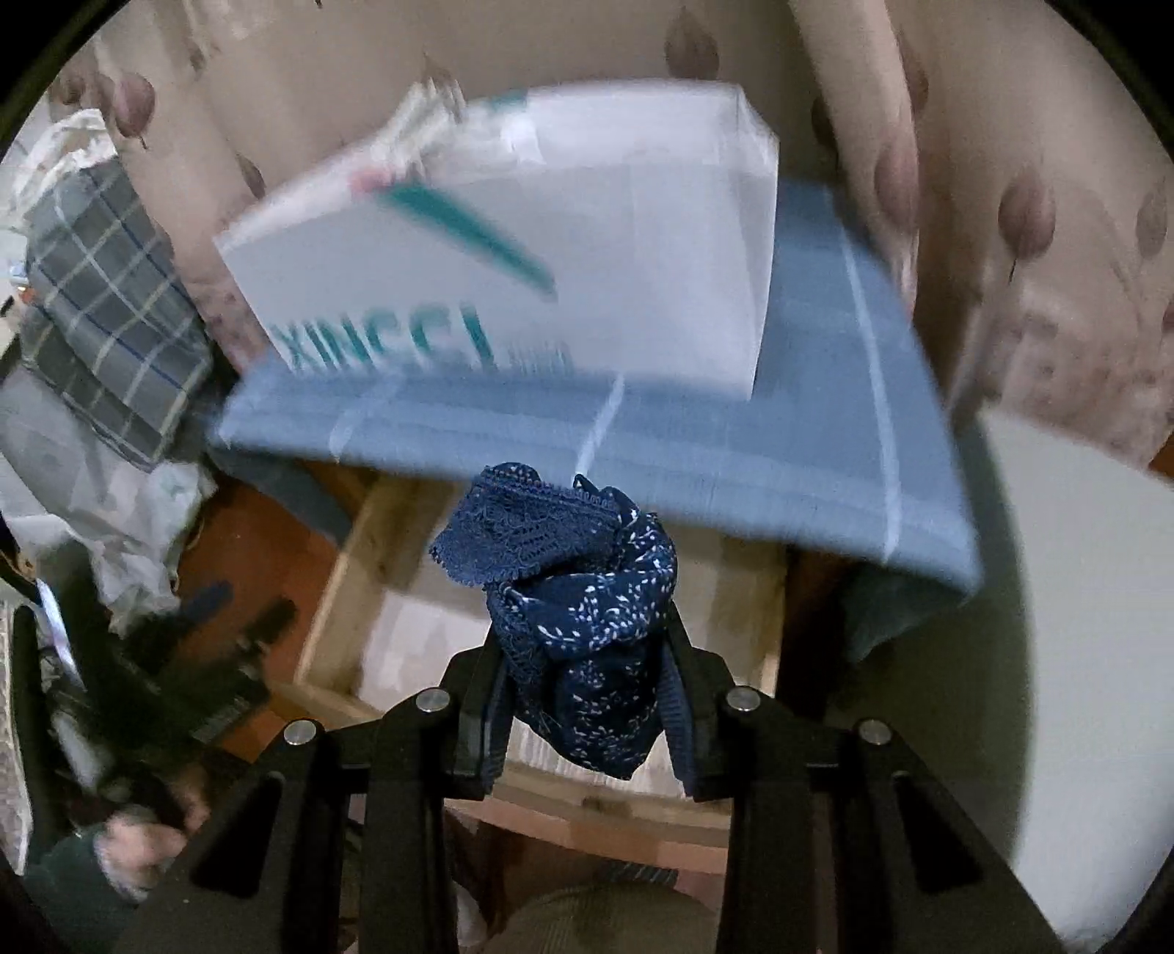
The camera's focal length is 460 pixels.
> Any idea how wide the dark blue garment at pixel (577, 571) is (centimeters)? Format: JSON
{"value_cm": 4.5}
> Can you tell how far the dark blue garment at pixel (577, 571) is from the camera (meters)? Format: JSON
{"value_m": 0.101}
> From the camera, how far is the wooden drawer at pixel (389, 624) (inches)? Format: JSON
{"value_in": 15.8}
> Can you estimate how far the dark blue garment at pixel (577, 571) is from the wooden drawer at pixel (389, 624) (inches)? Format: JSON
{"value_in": 14.7}
